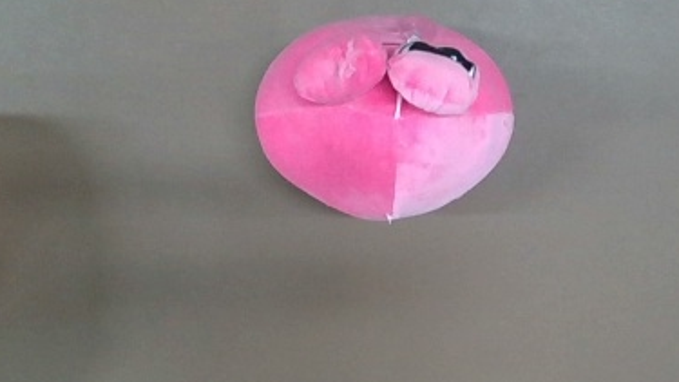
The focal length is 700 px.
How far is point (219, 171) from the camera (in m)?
0.60
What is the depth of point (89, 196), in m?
0.61
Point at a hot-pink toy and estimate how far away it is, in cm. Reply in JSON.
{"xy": [384, 118], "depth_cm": 44.0}
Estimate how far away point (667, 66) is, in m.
0.58
